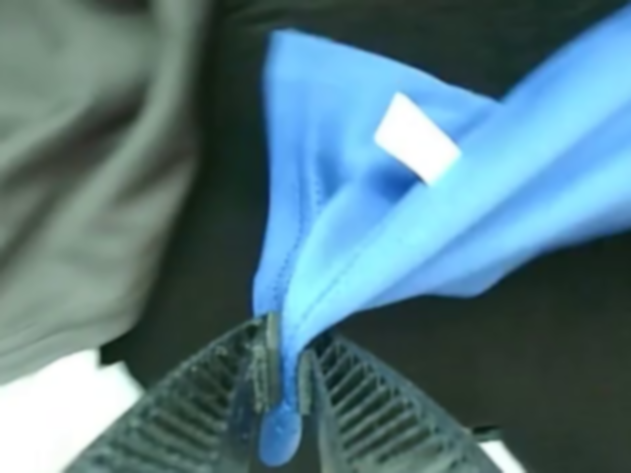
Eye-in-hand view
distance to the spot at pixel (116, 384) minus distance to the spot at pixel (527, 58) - 39 mm.
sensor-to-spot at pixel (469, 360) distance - 274 mm.
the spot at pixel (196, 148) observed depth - 273 mm.
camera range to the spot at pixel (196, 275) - 292 mm.
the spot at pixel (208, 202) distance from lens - 287 mm.
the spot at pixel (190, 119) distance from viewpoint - 266 mm.
